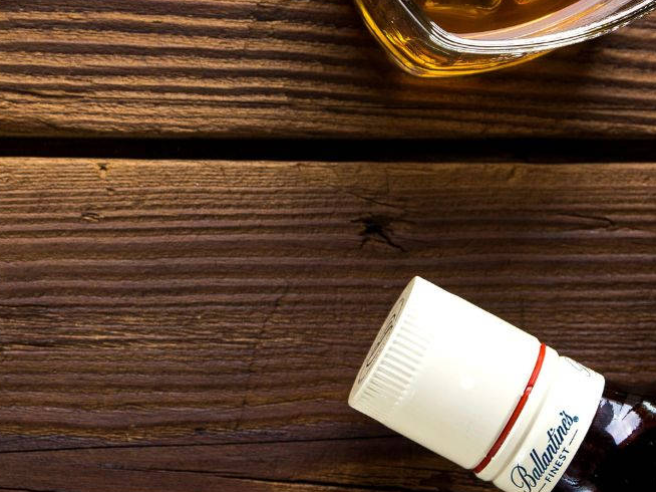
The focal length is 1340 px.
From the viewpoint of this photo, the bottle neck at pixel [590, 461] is 29.5 centimeters away.
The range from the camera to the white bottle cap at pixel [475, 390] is 26.2 centimeters.
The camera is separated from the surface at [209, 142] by 33.2 centimeters.
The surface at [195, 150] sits 33.3 centimeters from the camera.
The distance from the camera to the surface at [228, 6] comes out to 32.9 centimeters.
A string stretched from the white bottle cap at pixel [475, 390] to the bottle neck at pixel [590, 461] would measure 5.0 centimeters.
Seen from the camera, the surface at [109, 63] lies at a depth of 32.9 centimeters.
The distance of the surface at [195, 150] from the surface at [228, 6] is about 3.6 centimeters.
